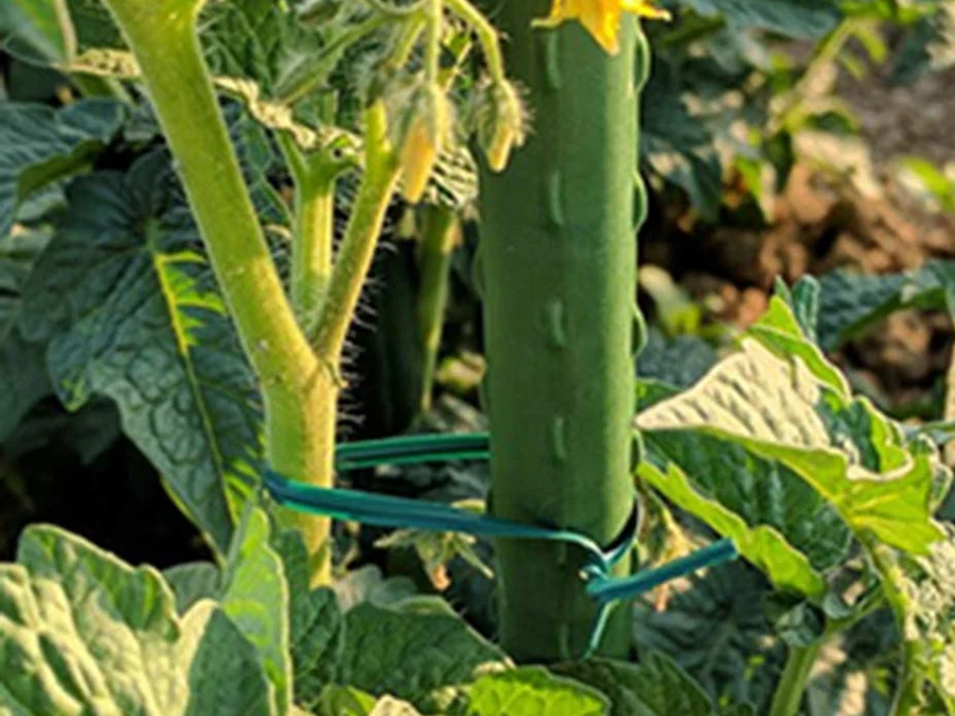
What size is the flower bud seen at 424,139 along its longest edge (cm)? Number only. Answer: 1.5
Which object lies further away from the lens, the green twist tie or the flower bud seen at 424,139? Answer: green twist tie
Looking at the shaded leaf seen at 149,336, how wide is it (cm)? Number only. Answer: 3.2
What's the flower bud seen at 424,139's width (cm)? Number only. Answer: 0.5
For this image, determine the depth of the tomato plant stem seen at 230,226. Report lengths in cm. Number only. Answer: 39.5
